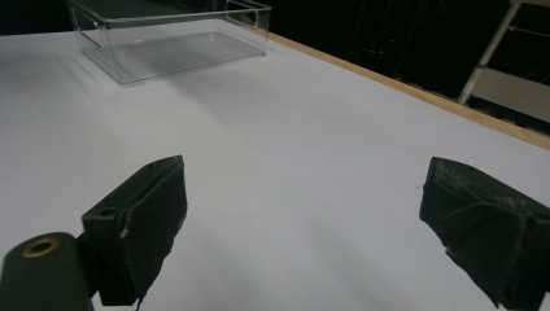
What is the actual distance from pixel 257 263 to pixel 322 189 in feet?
0.292

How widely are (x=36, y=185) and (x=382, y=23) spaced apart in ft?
5.055

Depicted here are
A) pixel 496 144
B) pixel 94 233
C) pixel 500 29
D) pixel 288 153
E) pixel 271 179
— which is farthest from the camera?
pixel 500 29

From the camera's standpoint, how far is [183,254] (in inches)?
7.11

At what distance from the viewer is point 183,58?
41.9cm

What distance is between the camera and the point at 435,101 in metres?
0.398

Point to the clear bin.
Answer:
(169, 39)

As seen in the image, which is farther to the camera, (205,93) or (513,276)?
(205,93)

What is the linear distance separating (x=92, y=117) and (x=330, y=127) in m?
0.255

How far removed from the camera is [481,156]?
0.998ft

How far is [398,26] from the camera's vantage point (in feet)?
4.474

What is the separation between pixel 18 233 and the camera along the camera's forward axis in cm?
18.1

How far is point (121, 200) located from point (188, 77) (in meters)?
0.356

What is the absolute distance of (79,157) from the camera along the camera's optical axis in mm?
243

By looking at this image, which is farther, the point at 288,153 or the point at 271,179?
the point at 288,153

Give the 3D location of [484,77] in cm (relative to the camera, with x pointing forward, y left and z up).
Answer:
(129.6, -97.3, 36.2)

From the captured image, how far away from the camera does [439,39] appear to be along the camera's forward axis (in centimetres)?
130.2

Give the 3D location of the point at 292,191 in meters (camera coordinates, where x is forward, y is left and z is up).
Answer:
(0.237, -0.015, -0.030)
